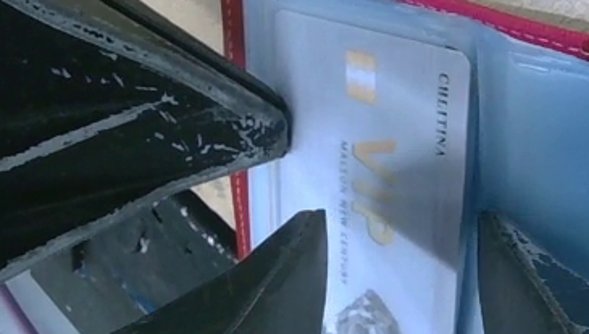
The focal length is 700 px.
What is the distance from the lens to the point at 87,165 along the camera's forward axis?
5.79 inches

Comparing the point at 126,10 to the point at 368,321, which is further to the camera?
the point at 368,321

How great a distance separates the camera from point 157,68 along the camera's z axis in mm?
138

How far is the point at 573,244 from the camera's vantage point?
12.9 cm

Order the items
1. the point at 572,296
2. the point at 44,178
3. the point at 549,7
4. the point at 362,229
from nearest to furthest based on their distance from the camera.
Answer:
the point at 572,296
the point at 549,7
the point at 44,178
the point at 362,229

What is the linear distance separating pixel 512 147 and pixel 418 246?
3.6 cm

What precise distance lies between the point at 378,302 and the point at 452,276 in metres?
0.025

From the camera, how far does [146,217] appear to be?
267 mm

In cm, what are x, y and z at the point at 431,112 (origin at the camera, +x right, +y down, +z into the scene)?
(2.8, -1.1, 14.1)

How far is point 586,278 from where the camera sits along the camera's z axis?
0.129m

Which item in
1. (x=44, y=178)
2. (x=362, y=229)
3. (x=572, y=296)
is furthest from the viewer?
(x=362, y=229)

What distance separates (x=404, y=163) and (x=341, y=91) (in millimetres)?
22

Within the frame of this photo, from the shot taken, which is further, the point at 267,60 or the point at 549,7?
the point at 267,60

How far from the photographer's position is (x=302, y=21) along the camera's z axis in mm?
158

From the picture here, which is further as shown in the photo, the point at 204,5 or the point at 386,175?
the point at 204,5

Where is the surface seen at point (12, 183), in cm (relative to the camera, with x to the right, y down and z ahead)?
(-5.1, 0.3, 14.0)

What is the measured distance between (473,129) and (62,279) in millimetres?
256

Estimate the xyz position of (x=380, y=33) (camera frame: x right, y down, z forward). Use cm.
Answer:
(1.8, -2.8, 14.5)

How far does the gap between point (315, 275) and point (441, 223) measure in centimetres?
3.7

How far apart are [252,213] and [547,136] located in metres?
0.102

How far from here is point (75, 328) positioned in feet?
1.188

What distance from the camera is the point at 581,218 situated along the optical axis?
0.414ft

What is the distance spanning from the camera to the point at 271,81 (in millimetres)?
172
